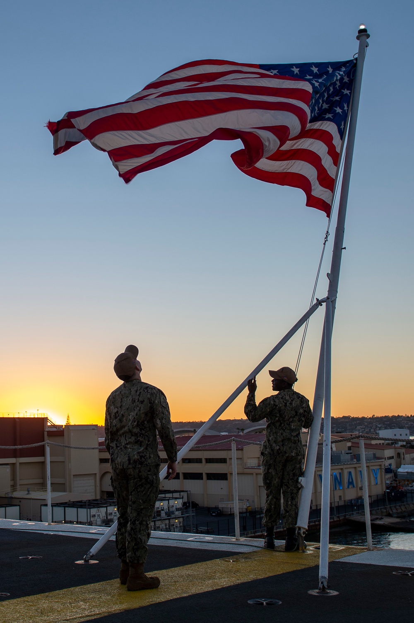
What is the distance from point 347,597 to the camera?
398 cm

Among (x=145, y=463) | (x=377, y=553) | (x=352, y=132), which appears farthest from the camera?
(x=352, y=132)

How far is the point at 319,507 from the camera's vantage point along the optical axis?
6500 centimetres

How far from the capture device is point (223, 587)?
4.34m

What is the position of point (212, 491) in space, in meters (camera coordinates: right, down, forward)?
(0.56, 19.29, 61.91)

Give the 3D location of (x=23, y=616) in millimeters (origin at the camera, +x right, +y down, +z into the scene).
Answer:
(-1181, 1963, 3709)

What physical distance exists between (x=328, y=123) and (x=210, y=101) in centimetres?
170

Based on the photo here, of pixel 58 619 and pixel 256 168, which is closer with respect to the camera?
pixel 58 619

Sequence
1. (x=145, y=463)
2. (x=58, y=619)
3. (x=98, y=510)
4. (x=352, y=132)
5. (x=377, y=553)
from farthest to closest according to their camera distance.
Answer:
(x=98, y=510) → (x=352, y=132) → (x=377, y=553) → (x=145, y=463) → (x=58, y=619)

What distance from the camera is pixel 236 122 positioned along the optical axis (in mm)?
6402

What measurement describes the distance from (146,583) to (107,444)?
1125 mm

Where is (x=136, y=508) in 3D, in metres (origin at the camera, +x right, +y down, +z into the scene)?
(-0.54, 1.49, 4.38)

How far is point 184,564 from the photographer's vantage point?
5289 millimetres

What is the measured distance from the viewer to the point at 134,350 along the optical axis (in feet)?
16.9

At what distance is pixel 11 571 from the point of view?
5176mm

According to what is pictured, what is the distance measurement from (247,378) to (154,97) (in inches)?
128

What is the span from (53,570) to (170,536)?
204 cm

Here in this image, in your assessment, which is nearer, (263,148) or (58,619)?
(58,619)

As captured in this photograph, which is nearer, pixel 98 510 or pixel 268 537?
pixel 268 537

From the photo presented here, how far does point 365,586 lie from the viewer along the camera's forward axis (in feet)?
14.1

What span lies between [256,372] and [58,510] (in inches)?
895

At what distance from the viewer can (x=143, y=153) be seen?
245 inches

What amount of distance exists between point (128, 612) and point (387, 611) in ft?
5.40
